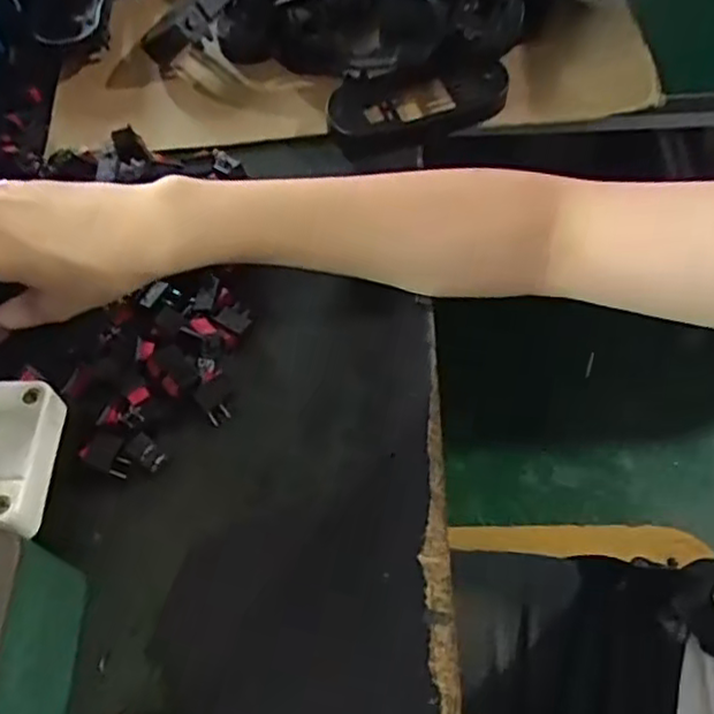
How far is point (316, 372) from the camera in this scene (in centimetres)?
38.4

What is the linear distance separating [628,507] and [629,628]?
2.312ft

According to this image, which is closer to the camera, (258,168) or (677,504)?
(258,168)

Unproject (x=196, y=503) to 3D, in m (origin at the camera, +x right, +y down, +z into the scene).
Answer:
(-0.077, 0.070, 0.349)

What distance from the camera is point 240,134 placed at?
1.509 feet

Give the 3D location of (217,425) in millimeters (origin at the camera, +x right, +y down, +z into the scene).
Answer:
(-70, 35, 368)

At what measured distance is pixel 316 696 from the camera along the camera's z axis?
1.004 feet

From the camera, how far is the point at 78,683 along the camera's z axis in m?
0.31

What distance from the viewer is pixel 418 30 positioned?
0.44m

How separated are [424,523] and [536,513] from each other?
2.694ft

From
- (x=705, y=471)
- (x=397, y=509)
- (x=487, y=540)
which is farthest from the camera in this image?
(x=705, y=471)

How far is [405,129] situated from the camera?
439 millimetres

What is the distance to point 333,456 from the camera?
0.36 m

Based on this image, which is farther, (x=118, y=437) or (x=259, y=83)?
(x=259, y=83)

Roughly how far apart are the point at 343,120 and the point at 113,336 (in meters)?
0.19

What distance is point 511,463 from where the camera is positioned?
1.09 m

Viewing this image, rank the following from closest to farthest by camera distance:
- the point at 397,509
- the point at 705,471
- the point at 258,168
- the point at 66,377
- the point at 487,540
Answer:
the point at 397,509
the point at 66,377
the point at 258,168
the point at 487,540
the point at 705,471

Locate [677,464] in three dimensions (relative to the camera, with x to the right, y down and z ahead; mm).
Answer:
(480, 161, 1091)

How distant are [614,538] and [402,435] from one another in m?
0.35

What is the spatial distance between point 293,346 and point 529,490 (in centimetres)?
79.6

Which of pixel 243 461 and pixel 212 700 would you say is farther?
pixel 243 461

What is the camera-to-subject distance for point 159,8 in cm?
52.0

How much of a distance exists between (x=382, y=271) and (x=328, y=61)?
0.575 ft
